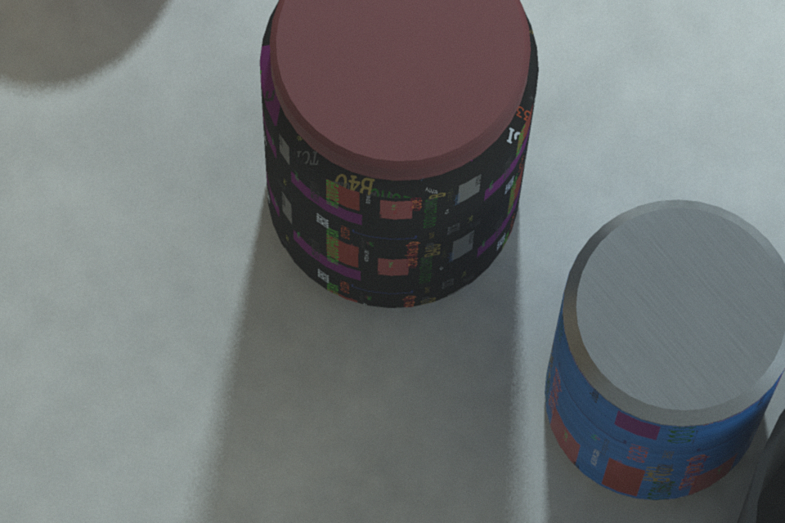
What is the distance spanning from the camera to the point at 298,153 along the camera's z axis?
3.690 feet

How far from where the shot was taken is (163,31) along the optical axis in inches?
50.13

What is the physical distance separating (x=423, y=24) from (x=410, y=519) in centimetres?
19.2

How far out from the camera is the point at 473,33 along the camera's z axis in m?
1.117

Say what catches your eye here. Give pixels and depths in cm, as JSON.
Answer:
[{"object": "jar", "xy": [396, 140], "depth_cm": 110.6}]

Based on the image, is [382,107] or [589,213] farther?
[589,213]

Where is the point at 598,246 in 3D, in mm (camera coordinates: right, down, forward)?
(65, -5, 1138)

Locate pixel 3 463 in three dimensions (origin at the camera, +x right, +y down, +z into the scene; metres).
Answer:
(-0.132, 0.069, 1.227)

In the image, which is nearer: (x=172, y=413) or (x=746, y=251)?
(x=746, y=251)

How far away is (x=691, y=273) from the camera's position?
113.5cm

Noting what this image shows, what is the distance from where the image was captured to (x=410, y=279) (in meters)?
1.208

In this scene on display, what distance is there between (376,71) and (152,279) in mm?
168

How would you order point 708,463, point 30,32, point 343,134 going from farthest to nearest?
point 30,32
point 708,463
point 343,134

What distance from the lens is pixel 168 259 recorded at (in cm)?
124.9

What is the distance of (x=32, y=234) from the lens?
1.251 metres

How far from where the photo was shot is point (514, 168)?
1162mm

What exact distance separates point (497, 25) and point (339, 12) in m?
0.049

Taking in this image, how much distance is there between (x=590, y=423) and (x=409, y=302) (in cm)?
9.8
